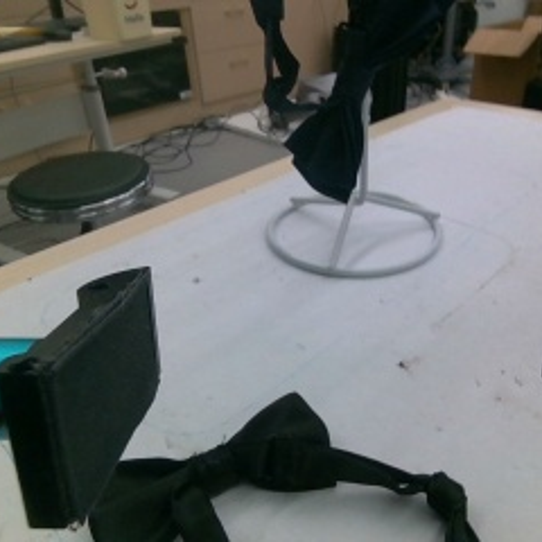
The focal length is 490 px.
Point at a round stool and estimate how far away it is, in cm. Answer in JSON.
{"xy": [77, 186], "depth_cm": 107.1}
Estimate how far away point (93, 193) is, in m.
1.045
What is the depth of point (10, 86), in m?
2.089
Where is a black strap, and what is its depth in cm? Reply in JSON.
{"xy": [154, 506], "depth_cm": 18.9}
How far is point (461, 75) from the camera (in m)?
3.346
